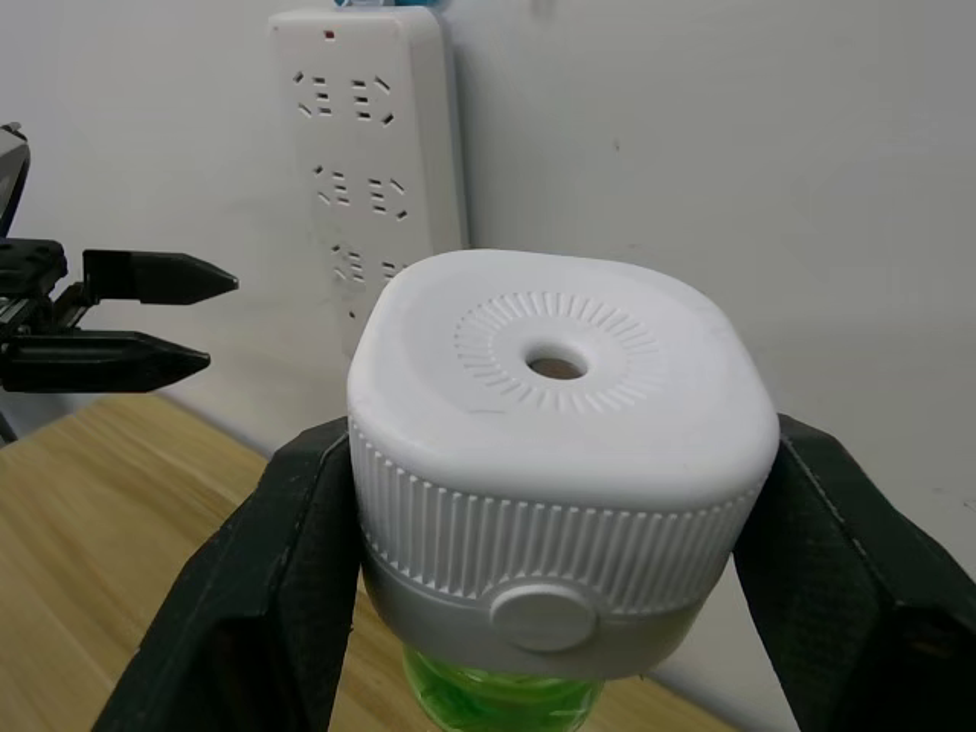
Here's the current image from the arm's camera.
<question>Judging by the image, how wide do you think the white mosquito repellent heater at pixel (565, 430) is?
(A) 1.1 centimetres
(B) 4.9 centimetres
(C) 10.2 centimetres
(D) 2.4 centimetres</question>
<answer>B</answer>
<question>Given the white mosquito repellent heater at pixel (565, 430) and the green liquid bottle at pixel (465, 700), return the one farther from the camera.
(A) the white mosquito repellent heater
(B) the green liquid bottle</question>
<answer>B</answer>
